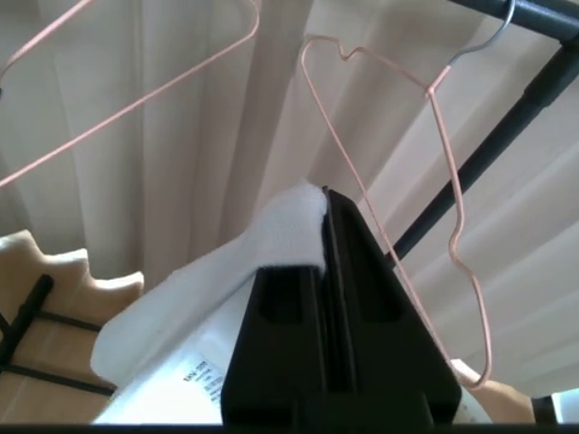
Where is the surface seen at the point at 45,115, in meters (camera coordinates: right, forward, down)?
(-0.505, 0.796, -0.211)

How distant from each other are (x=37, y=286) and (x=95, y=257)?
0.783ft

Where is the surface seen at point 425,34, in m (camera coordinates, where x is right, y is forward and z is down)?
(0.185, 0.532, -0.250)

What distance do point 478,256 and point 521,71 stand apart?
45.0cm

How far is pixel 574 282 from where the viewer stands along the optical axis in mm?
887

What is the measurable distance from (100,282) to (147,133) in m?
0.827

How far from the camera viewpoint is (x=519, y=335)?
3.723ft

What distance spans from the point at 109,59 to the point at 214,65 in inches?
7.10

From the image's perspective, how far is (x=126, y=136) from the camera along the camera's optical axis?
0.791m

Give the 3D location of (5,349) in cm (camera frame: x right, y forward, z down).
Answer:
(-79.7, 107.5, 37.1)

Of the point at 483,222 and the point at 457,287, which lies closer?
the point at 483,222

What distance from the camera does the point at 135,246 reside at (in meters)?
1.135

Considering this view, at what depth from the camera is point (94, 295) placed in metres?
1.256

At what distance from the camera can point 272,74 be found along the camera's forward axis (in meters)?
0.617

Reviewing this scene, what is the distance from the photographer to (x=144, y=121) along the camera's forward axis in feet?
2.058

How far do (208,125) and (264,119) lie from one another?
131mm

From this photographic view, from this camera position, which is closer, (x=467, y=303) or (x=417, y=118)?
(x=417, y=118)

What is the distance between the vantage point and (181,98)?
639 mm

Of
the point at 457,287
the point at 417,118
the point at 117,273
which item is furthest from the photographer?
the point at 117,273

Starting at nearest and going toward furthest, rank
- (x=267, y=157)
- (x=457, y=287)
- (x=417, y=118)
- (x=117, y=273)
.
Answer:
(x=417, y=118) < (x=267, y=157) < (x=457, y=287) < (x=117, y=273)

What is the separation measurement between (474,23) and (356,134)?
0.846ft

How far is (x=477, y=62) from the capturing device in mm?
564

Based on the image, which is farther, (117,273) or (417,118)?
(117,273)
